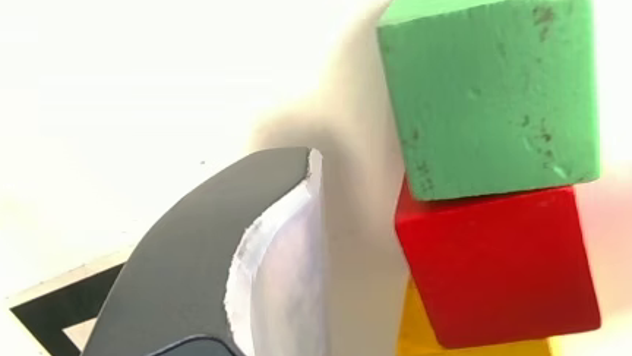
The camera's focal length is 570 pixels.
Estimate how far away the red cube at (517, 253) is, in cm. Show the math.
True span ≈ 3.9 cm
Edge pixels: (410, 268), (584, 245)
Span in the image = sqrt((584 - 410)^2 + (268 - 245)^2) = 176 px
Depth = focal length * true span / span in the image = 570 * 3.9 / 176 = 12.6 cm
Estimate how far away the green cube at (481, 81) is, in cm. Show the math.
True span ≈ 3.9 cm
Edge pixels: (389, 94), (592, 67)
Span in the image = sqrt((592 - 389)^2 + (94 - 67)^2) = 205 px
Depth = focal length * true span / span in the image = 570 * 3.9 / 205 = 10.8 cm
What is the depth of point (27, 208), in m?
0.216
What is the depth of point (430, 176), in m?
0.126
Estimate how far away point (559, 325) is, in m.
0.135
